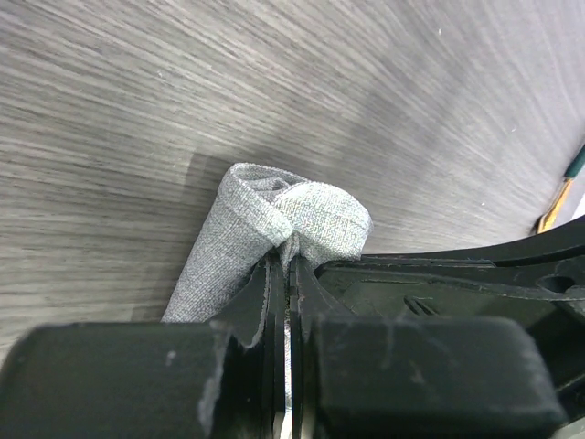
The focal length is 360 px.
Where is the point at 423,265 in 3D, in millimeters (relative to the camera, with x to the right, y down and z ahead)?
(49, 17, 136)

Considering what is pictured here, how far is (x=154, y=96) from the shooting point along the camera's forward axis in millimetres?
106

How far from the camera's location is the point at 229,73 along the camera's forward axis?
118 millimetres

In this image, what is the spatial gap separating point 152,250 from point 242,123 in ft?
0.179

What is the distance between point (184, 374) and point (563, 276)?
0.126m

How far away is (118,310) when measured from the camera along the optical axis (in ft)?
0.404

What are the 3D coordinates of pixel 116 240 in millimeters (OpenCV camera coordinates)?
(-56, 6, 114)

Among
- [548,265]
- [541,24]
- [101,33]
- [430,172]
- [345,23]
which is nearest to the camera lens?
[101,33]

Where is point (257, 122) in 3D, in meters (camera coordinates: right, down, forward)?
(-0.013, -0.037, 0.132)

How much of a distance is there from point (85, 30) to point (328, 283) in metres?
0.109

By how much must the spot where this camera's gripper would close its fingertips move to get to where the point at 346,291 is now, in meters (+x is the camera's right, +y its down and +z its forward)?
(0.024, 0.008, -0.013)

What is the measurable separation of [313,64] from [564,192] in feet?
1.586

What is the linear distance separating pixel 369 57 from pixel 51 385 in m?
0.162

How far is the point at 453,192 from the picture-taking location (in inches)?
10.30

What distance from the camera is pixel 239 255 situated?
0.125 meters

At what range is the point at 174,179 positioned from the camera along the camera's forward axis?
119 mm

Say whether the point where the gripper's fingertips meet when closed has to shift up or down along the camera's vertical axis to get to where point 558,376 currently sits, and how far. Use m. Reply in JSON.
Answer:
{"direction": "down", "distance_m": 0.030}

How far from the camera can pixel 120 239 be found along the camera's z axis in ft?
0.376

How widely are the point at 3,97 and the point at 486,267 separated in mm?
153

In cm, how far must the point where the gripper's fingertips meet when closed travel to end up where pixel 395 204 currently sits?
9.6

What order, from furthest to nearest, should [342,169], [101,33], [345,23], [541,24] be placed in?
[541,24] → [342,169] → [345,23] → [101,33]

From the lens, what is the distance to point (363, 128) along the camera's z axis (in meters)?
0.172

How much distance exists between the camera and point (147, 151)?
0.110 metres

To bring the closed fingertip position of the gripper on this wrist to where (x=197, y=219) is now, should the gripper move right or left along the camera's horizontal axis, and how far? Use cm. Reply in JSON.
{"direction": "left", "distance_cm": 3.1}

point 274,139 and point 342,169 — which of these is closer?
point 274,139

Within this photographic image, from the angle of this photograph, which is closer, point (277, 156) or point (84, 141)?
point (84, 141)

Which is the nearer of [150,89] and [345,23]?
[150,89]
